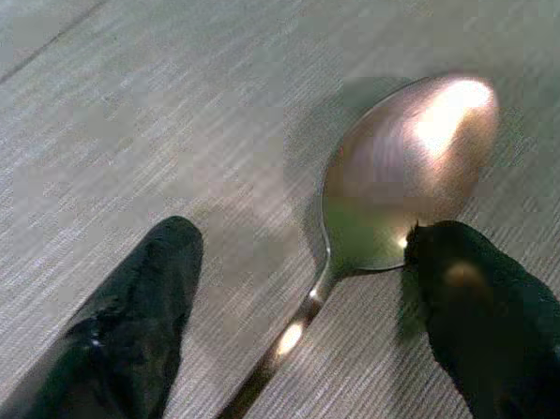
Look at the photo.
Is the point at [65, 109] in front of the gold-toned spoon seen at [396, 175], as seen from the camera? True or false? false
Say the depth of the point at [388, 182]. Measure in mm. 104
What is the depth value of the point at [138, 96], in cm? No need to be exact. 13
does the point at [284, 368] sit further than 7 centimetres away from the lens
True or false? true
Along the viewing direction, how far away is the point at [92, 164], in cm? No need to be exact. 12
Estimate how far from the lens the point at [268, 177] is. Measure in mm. 116
